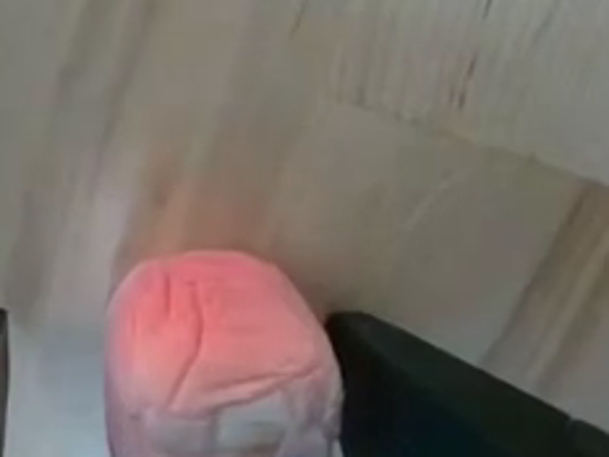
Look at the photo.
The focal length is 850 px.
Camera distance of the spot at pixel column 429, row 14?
~3.7 inches.
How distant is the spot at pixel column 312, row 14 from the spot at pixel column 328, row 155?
~0.6 inches.
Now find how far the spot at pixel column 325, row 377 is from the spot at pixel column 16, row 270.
~1.6 inches.
